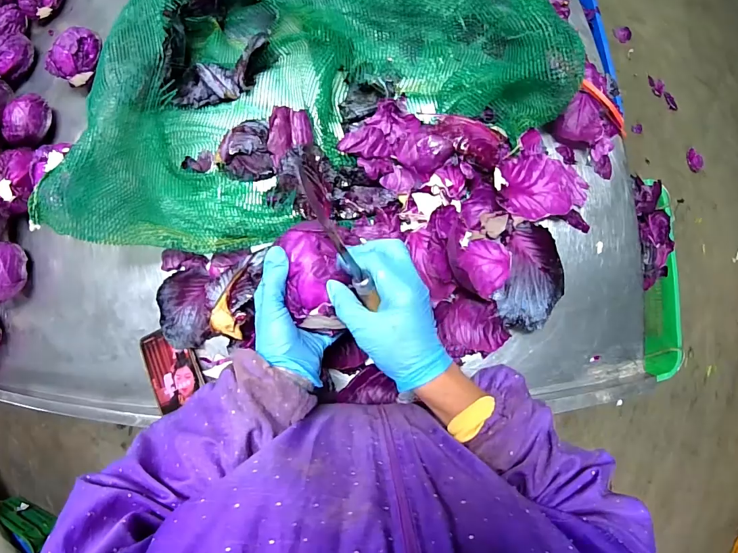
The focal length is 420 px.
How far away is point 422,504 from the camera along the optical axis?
24.9 cm

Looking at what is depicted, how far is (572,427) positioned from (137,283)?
147.4 cm

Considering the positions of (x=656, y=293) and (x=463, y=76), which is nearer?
(x=463, y=76)

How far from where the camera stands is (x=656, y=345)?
3.865 feet

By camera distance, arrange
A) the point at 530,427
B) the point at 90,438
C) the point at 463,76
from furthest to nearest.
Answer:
the point at 90,438
the point at 463,76
the point at 530,427

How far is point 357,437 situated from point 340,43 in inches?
19.28

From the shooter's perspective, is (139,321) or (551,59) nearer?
(551,59)

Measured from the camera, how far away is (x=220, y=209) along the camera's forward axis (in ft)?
1.751

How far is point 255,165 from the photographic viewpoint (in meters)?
0.543

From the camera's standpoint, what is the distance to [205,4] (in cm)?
51.4

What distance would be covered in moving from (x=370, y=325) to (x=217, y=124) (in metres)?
0.404

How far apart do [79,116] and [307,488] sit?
683mm

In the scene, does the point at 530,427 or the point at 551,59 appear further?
the point at 551,59

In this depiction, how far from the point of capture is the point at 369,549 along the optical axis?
8.17 inches

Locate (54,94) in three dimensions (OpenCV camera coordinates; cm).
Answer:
(-60.2, -34.4, 57.5)

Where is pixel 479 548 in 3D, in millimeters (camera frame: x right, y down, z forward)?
(69, 166, 208)

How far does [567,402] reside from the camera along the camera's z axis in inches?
19.75

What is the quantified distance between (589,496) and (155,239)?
550 millimetres

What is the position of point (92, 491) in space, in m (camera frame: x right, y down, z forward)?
(-0.206, 0.170, 0.235)

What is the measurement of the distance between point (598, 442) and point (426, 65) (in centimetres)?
146.6

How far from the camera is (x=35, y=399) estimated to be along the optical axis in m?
0.529

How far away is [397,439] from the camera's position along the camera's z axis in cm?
33.9

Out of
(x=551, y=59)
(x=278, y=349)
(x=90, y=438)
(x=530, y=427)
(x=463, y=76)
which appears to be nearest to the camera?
(x=530, y=427)
